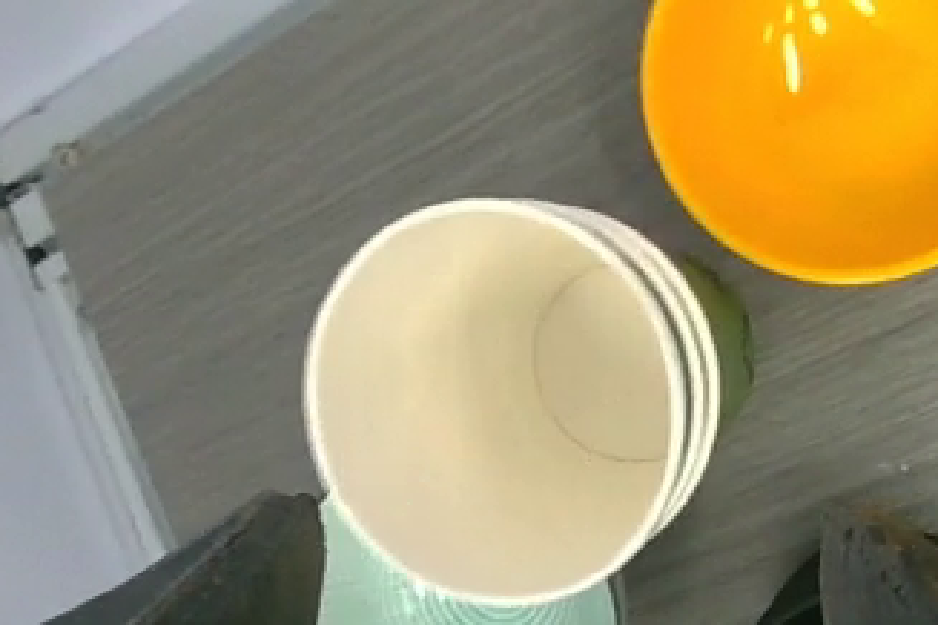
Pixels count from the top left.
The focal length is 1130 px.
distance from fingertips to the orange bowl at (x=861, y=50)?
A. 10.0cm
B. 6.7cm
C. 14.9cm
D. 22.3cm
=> D
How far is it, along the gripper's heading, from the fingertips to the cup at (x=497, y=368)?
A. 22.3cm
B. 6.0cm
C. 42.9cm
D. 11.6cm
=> D
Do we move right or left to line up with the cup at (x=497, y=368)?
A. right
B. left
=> B
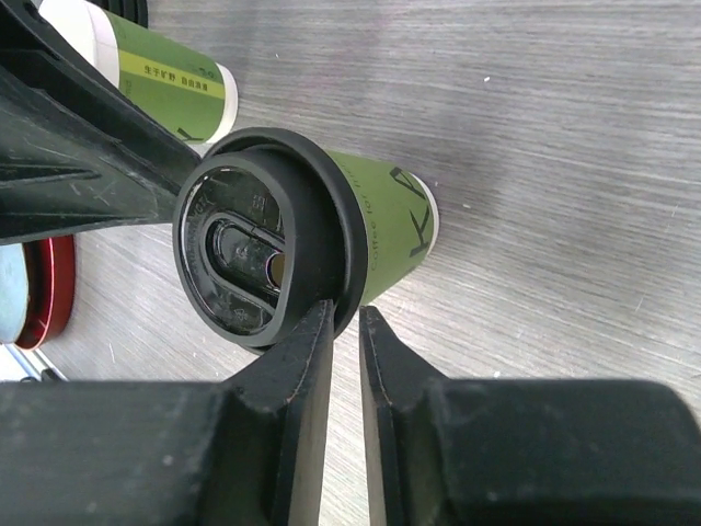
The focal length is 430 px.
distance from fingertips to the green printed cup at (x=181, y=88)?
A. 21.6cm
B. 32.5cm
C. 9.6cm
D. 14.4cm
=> A
